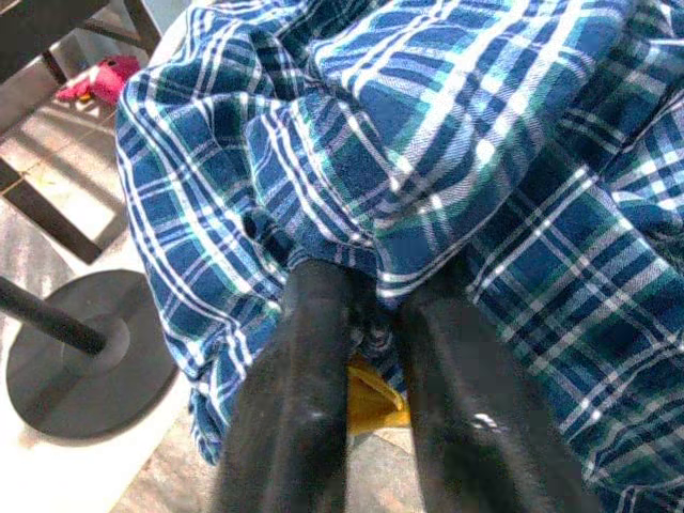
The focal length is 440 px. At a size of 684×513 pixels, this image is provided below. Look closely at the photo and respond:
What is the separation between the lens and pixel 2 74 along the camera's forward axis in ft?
1.826

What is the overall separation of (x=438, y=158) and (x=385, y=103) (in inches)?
0.49

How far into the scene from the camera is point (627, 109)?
0.311 feet

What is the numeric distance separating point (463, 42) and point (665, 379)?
8.2 centimetres

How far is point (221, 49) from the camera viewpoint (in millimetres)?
128

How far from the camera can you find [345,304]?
72 mm

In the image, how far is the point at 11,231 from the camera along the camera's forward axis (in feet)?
2.963

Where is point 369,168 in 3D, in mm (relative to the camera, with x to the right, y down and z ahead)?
(4, -15, 75)

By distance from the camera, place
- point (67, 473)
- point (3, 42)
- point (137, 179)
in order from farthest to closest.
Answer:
point (67, 473) → point (3, 42) → point (137, 179)

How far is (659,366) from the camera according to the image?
9.4 centimetres

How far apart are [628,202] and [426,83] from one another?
5.4cm

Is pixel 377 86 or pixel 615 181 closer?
pixel 377 86

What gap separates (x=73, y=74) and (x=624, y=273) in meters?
1.329

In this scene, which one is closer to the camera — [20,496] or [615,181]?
[615,181]

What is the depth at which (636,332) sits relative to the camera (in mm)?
92

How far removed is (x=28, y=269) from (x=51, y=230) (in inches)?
6.47

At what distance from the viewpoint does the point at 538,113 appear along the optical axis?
2.70 inches

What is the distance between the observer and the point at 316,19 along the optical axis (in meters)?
0.141

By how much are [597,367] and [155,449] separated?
755 mm

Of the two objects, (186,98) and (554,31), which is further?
(186,98)

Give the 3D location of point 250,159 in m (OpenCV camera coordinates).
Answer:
(-0.024, -0.024, 0.110)

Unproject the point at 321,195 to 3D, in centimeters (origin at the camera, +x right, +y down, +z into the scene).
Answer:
(-0.5, -1.1, 8.1)

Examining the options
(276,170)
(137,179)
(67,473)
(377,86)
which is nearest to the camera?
(377,86)
